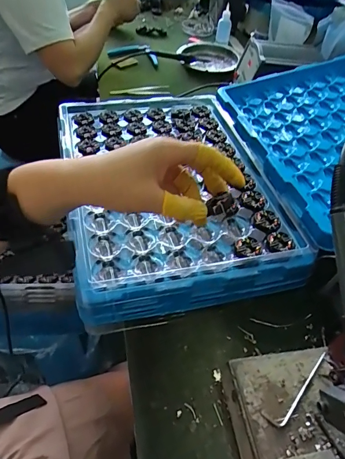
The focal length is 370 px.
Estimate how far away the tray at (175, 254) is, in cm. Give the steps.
Endpoints: (75, 252), (317, 252)
Physical size ~ 34.1 cm
Apparent size = 317 - 75 = 242 px
Distance = focal length * physical size / apparent size = 370 * 34.1 / 242 = 52.1 cm
